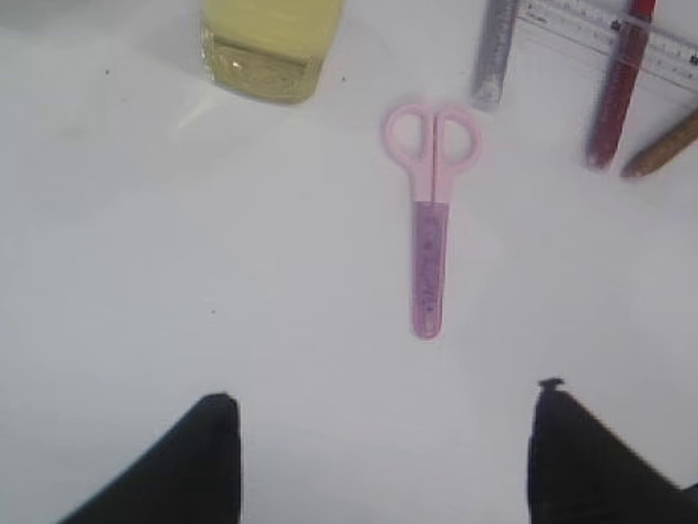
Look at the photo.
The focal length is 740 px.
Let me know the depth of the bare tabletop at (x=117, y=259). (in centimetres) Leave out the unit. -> 34.4
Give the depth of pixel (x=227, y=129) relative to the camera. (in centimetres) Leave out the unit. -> 36.8
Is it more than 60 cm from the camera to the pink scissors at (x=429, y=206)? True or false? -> False.
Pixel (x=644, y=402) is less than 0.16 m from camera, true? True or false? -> False.
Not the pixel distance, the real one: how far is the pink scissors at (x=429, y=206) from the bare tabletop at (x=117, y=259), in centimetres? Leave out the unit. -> 15.3
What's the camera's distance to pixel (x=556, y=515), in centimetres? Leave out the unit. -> 10.5
